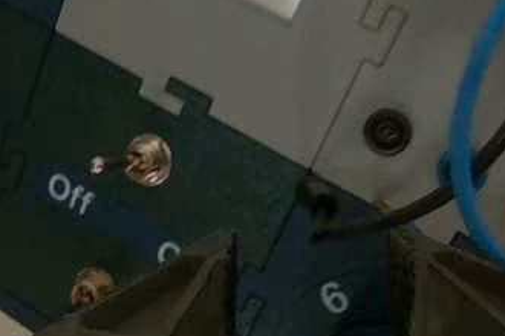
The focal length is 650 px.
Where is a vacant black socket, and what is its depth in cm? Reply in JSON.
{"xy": [387, 132], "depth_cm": 18.8}
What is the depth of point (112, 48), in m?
0.215
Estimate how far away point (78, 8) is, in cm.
21.8
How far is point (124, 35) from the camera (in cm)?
21.3
